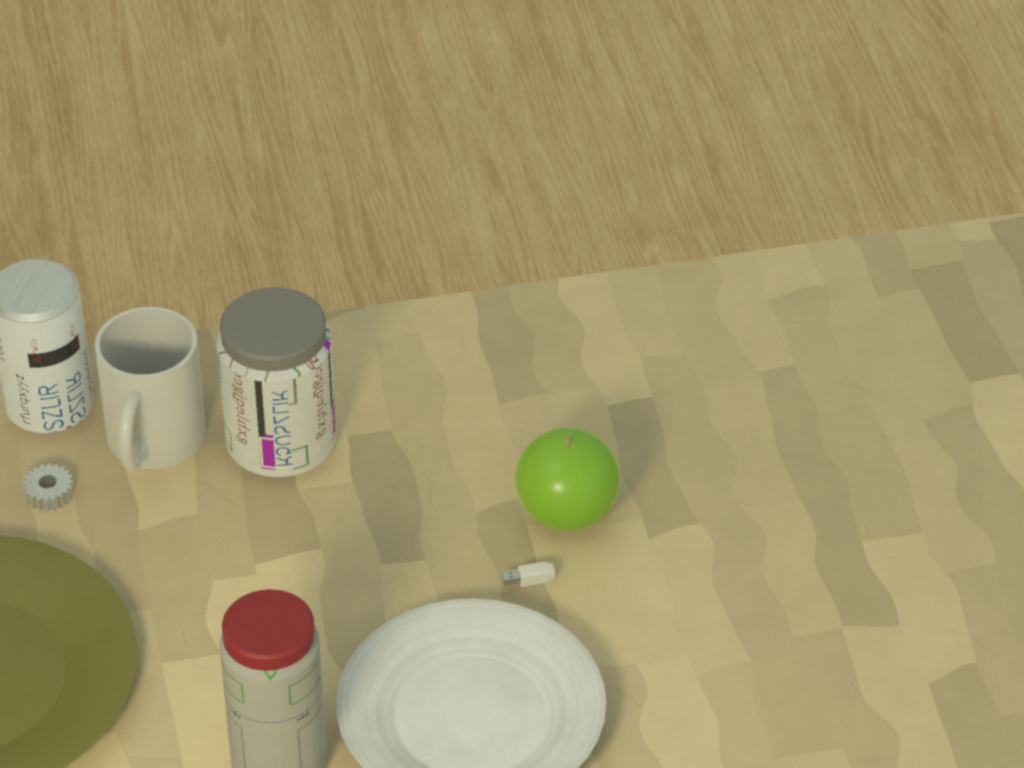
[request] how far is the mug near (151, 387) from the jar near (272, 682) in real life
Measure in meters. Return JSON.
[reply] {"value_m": 0.32}
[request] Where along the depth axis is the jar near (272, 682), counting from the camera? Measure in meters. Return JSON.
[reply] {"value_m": 1.89}
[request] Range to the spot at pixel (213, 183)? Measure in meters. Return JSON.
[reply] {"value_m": 3.66}
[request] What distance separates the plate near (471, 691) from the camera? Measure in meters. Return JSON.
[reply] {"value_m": 2.04}
